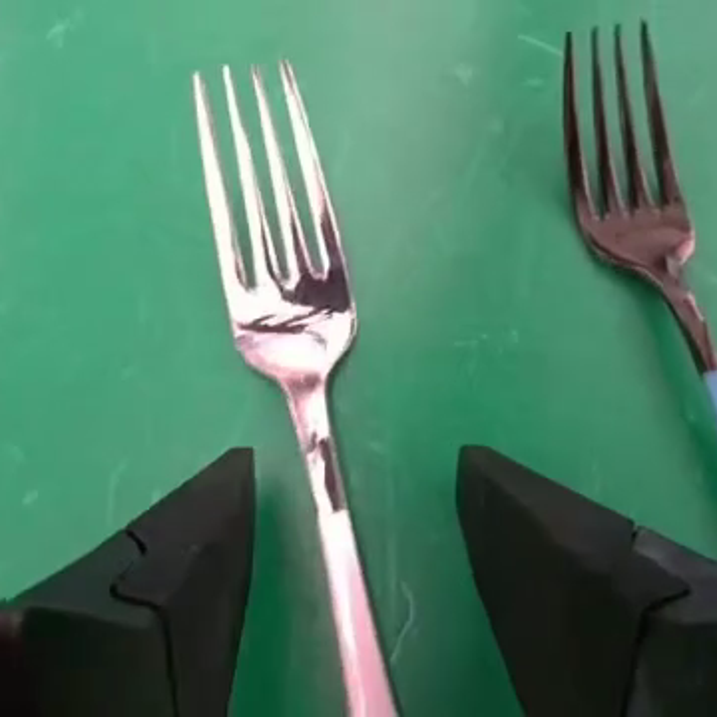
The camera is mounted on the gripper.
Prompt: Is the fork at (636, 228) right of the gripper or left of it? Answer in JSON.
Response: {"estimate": "right"}

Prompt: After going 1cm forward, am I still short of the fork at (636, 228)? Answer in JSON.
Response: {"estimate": true}

